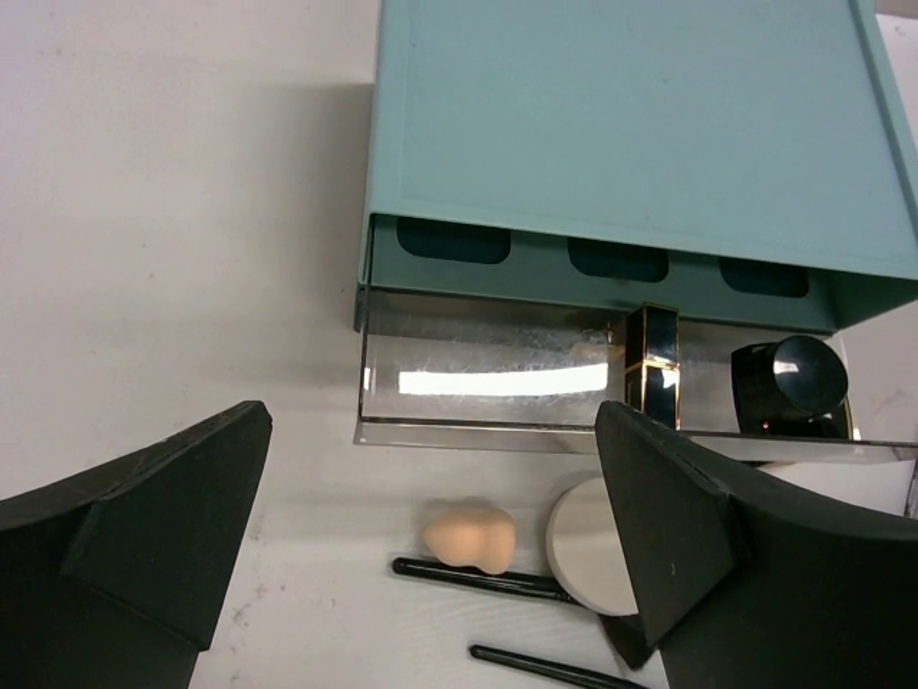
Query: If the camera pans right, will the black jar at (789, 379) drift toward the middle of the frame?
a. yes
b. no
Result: a
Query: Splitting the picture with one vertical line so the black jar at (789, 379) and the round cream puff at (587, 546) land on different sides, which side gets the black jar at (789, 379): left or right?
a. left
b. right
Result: b
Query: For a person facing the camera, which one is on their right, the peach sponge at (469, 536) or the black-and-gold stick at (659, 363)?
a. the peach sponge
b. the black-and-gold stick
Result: a
